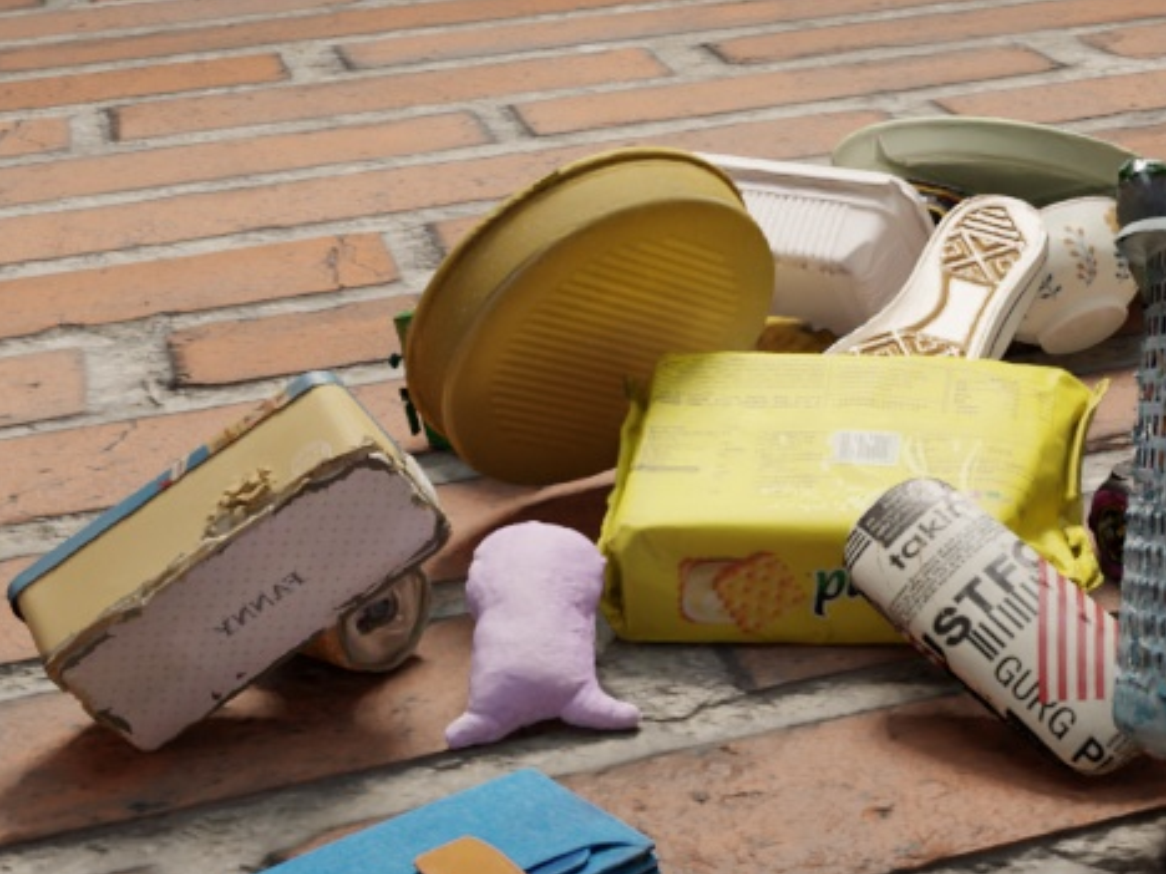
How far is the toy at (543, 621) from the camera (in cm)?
100.8
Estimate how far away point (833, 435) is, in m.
1.055
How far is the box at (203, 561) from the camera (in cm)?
98.2
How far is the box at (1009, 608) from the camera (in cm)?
96.4
